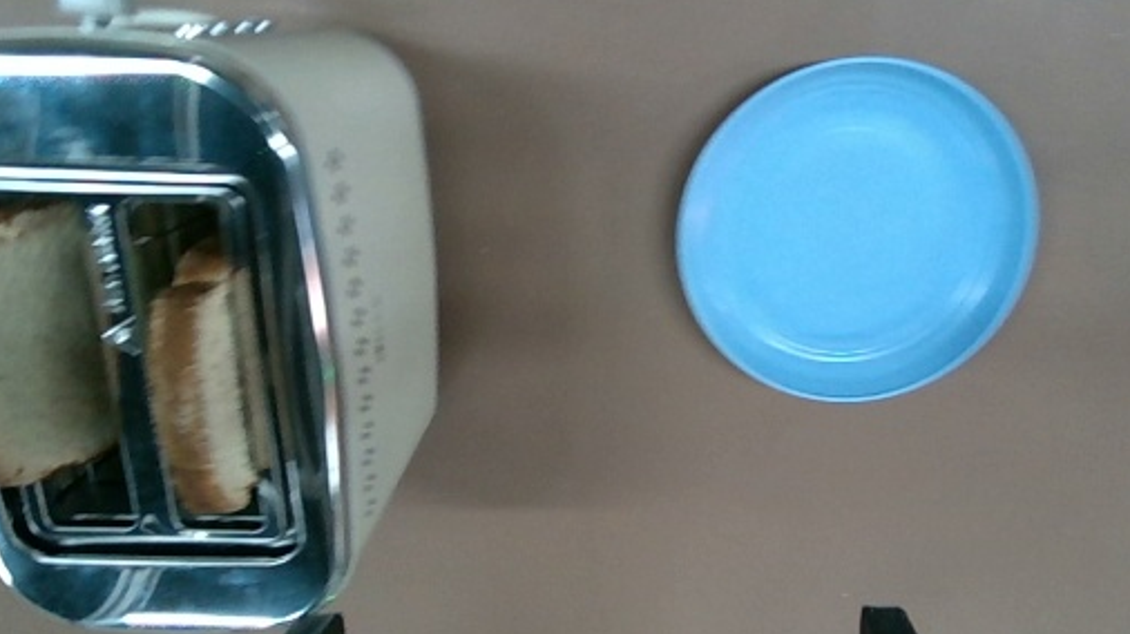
Width across the blue plate at (858,224), please.
[A] 0.203 m
[B] 0.393 m
[A]
Please tell me the depth of the toaster at (257,139) as seen from the camera.
[A] 0.303 m
[B] 0.197 m
[C] 0.468 m
[D] 0.721 m
[A]
depth check: the blue plate at (858,224) vs the bread at (27,407), which is farther
[A] the blue plate
[B] the bread
[A]
